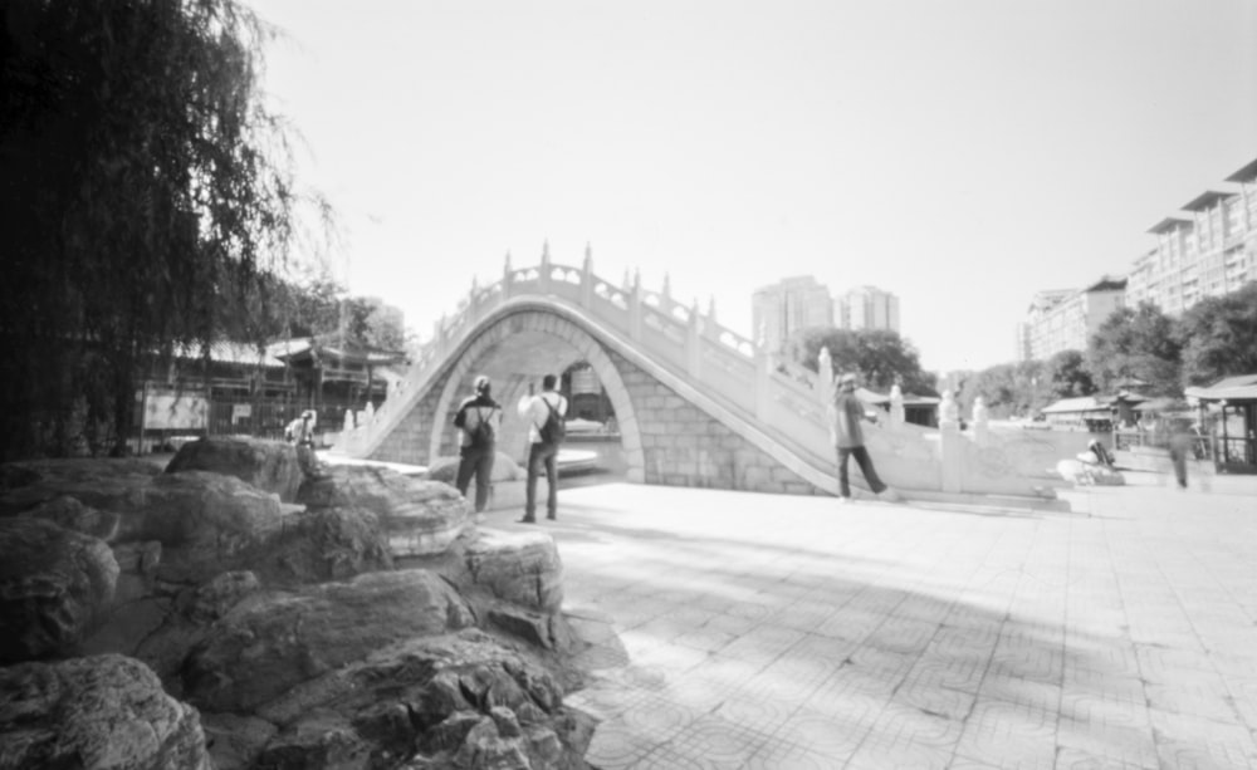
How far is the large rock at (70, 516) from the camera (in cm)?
226.0
